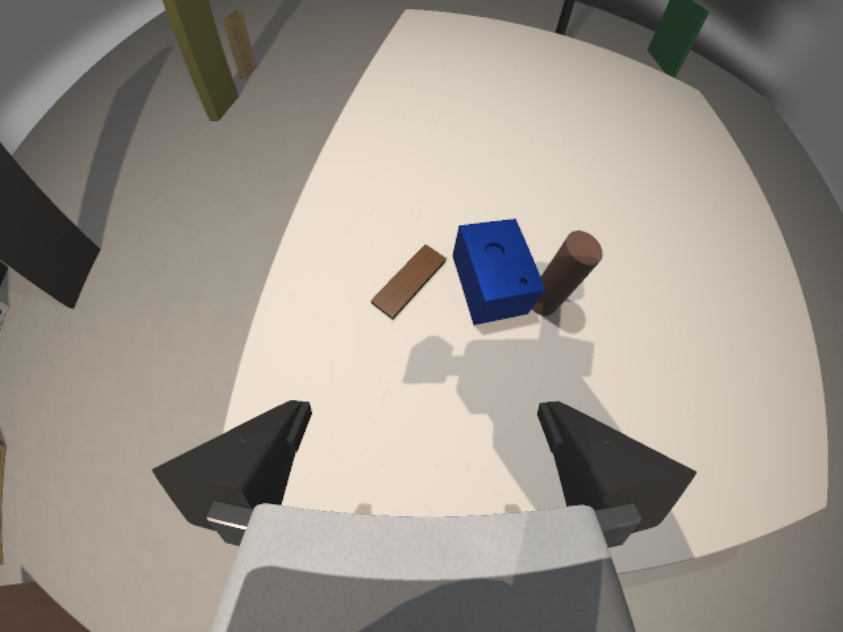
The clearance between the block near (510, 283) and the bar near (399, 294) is 0.7 cm.
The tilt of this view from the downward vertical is 23 degrees.
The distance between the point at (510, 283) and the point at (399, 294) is 8.6 cm.
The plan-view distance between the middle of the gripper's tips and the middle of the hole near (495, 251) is 13.7 cm.
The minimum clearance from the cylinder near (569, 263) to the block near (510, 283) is 0.4 cm.
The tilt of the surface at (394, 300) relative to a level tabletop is 1 degree.
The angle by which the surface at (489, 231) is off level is 0 degrees.
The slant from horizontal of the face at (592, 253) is 0 degrees.
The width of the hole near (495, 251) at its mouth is 1.5 cm.
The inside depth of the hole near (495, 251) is 0.5 cm.
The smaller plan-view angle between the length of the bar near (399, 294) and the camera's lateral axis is 52 degrees.
